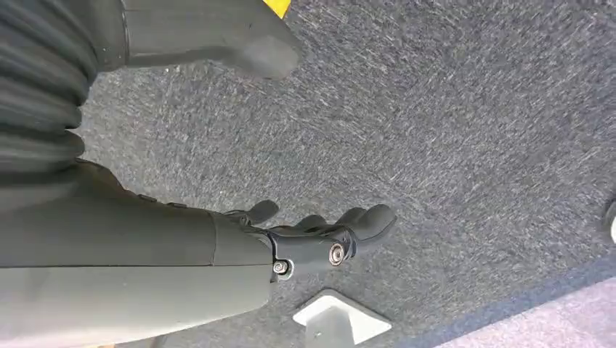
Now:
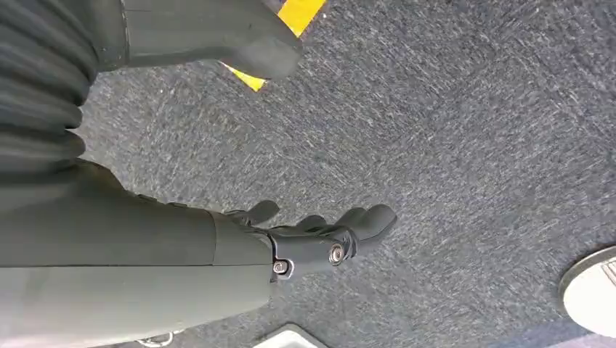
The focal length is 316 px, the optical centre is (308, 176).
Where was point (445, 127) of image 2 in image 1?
[466, 62]
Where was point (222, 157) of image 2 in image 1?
[237, 130]
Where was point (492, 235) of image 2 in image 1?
[526, 173]
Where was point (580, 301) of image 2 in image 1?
out of view
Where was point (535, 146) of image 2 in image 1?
[568, 68]
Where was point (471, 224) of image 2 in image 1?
[503, 164]
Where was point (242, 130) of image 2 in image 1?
[254, 98]
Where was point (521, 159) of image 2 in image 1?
[553, 85]
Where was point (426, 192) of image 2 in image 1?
[451, 137]
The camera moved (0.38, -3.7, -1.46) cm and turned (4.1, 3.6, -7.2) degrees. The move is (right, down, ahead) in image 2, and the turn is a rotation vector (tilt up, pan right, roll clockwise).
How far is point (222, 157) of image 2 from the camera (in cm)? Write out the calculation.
Match in image 1: (237, 130)
Lens distortion: small
Corrected for the turn = (237, 130) rotated by (-4.1, -3.6, 7.2) degrees = (222, 142)
Parallax in y = 142 - 157 = -15 px
Pixels from centre = 142 - 176 = -34 px
Depth = (focal length * move down - pixels from centre * move ahead) / parallax = (316 * (-3.7) - (-34) * (-1.46)) / (-15) = (-1169.2 - 49.64) / (-15) = -1218.84 / (-15) = 81.3 cm
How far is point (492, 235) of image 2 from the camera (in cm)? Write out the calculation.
Match in image 1: (526, 173)
Lens distortion: small
Corrected for the turn = (526, 173) rotated by (-4.1, -3.6, 7.2) degrees = (496, 220)
Parallax in y = 220 - 235 = -15 px
Pixels from centre = 220 - 176 = 44 px
Depth = (focal length * move down - pixels from centre * move ahead) / parallax = (316 * (-3.7) - 44 * (-1.46)) / (-15) = (-1169.2 - (-64.24)) / (-15) = -1104.96 / (-15) = 73.7 cm
